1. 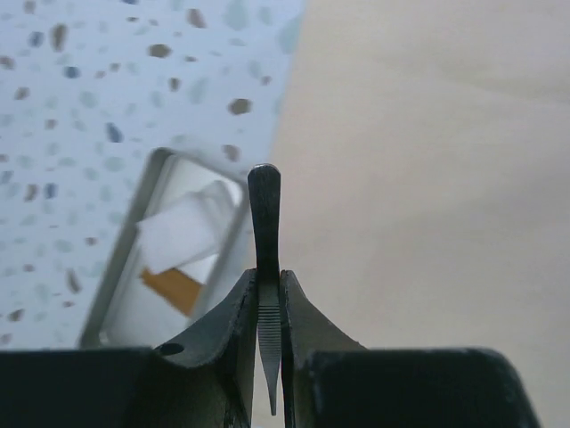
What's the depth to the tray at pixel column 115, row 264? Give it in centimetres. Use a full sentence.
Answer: By my estimate, the tray at pixel column 115, row 264 is 30.3 centimetres from the camera.
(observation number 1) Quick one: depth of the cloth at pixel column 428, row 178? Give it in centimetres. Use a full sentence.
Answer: The estimated depth of the cloth at pixel column 428, row 178 from the camera is 26.1 centimetres.
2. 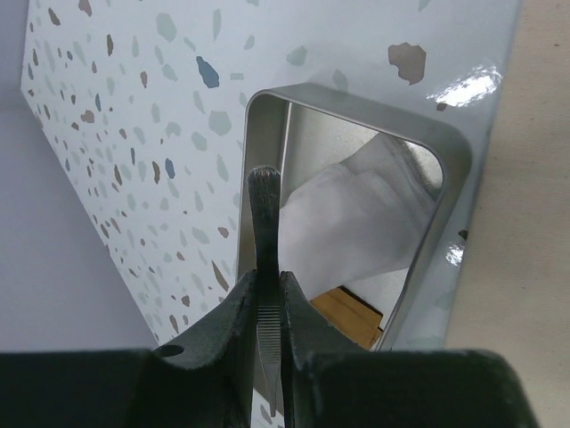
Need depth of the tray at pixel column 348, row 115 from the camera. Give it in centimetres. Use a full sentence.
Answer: The camera is separated from the tray at pixel column 348, row 115 by 12.1 centimetres.
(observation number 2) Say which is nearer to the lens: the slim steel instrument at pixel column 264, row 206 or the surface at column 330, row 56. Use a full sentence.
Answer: Of the slim steel instrument at pixel column 264, row 206 and the surface at column 330, row 56, the one in front from the camera's view is the slim steel instrument at pixel column 264, row 206.
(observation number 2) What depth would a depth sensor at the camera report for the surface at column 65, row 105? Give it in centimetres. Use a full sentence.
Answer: Relative to the camera, the surface at column 65, row 105 sits at a depth of 34.3 centimetres.
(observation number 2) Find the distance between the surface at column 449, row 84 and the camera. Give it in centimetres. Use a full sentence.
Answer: From the lens, the surface at column 449, row 84 is about 12.0 centimetres away.
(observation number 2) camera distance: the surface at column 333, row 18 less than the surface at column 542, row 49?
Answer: no
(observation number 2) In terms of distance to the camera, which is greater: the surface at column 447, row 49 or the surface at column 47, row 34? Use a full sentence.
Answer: In terms of distance to the camera, between the surface at column 447, row 49 and the surface at column 47, row 34 the larger belongs to the surface at column 47, row 34.
